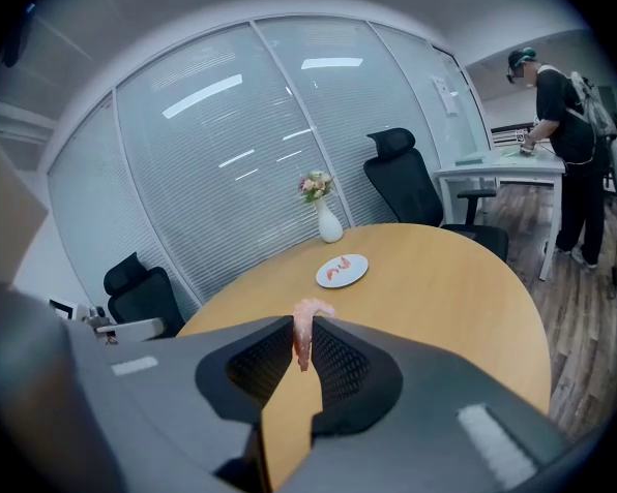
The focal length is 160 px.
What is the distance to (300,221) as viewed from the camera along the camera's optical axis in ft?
2.953

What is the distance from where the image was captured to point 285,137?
2.495 feet

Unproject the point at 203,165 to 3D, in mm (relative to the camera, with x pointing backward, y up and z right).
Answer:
(-698, 445, -580)

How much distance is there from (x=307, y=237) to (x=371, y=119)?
0.913 metres

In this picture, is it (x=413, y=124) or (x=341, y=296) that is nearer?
(x=341, y=296)

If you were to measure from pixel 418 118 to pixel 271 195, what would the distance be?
4.501 feet

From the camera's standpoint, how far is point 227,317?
456mm

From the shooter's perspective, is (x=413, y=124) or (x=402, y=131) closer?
(x=402, y=131)

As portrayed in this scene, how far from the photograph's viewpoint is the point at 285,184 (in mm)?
829

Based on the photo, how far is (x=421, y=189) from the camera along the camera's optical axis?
793 millimetres

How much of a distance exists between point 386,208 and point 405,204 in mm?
248

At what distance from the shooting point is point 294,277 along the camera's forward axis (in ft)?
1.768

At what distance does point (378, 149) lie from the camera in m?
0.710

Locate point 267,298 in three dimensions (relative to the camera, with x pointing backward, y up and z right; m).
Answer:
(-0.482, -0.168, -0.131)

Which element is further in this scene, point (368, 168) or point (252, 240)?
point (252, 240)

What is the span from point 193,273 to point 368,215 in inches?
46.48

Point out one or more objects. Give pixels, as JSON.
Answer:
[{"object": "pale pink shrimp", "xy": [303, 325]}]

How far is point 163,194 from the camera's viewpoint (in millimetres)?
673
